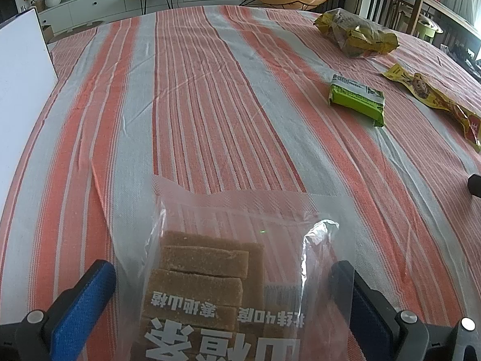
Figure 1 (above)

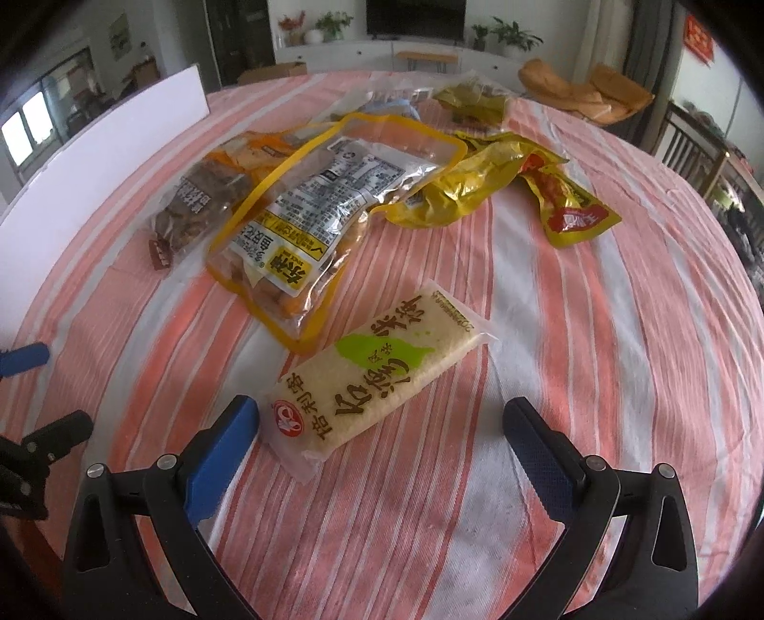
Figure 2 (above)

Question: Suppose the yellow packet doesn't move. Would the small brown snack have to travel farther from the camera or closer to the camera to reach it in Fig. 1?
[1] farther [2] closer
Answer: 1

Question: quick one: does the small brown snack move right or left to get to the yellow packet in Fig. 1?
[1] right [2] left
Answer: 1

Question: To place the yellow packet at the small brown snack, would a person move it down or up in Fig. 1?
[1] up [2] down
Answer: 2

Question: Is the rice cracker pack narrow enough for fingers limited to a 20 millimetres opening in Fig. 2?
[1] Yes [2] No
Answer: 2

